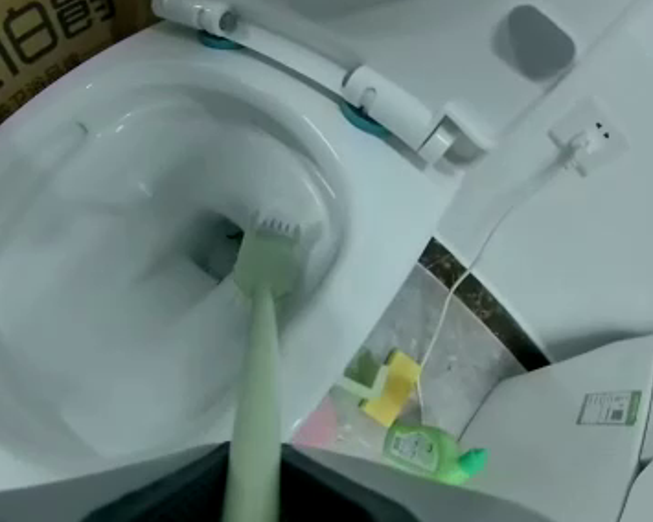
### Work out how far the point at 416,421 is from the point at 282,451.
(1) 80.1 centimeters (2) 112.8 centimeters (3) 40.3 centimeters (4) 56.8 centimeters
4

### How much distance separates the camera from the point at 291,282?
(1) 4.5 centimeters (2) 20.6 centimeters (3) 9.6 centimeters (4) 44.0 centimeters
2

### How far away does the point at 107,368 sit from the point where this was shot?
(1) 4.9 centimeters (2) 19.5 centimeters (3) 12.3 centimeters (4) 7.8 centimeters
2

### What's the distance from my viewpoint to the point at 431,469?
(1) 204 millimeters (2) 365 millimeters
2

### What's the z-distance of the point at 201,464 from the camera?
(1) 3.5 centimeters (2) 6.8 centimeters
2

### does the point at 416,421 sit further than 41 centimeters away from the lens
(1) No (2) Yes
2

